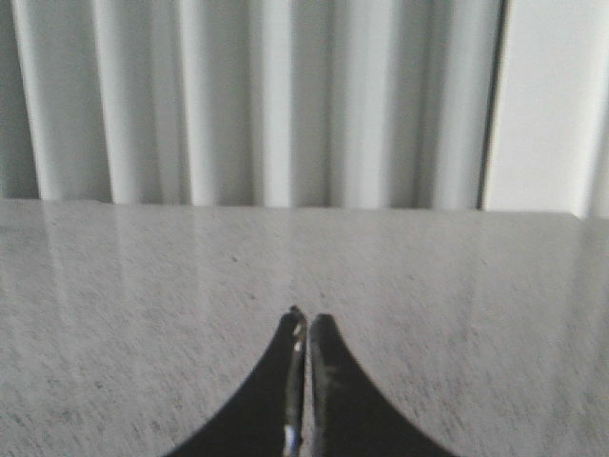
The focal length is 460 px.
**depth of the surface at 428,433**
248 mm.

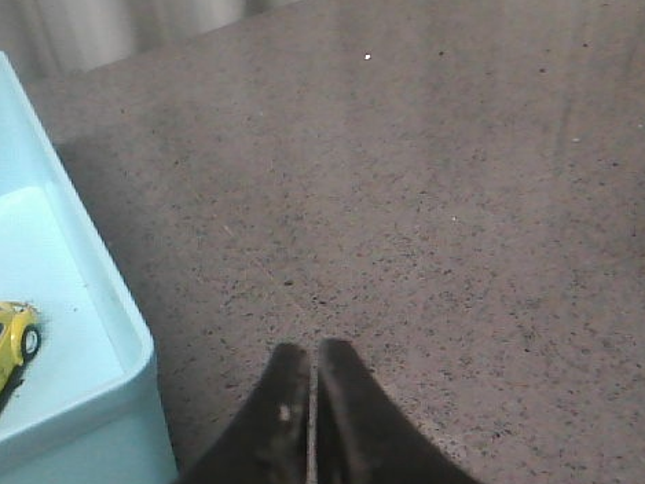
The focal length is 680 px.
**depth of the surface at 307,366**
108 mm.

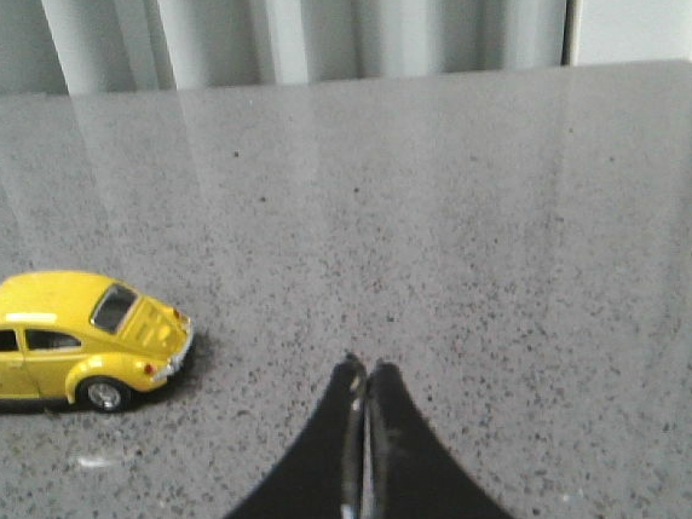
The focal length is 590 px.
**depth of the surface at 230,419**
216 mm.

